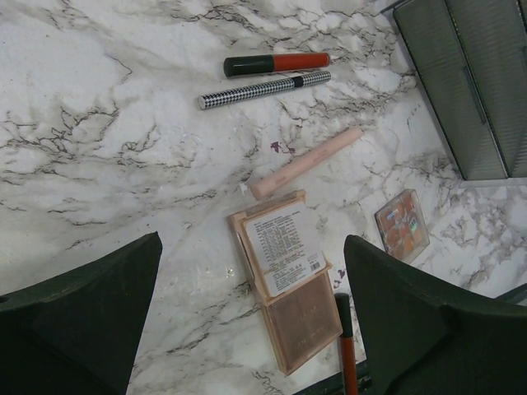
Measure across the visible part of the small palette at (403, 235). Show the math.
Physical span: about 7.3 cm
Edges: (393, 198), (411, 260)
Apparent span = sqrt((411 - 393)^2 + (260 - 198)^2) = 65 px
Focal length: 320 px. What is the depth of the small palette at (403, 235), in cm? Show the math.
Depth = focal length * physical span / apparent span = 320 * 7.3 / 65 = 35.9 cm
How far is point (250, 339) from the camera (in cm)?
24.9
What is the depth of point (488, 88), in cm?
33.0
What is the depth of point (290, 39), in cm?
27.5
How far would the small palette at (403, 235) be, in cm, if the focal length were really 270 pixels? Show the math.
Depth = focal length * physical span / apparent span = 270 * 7.3 / 65 = 30.3 cm
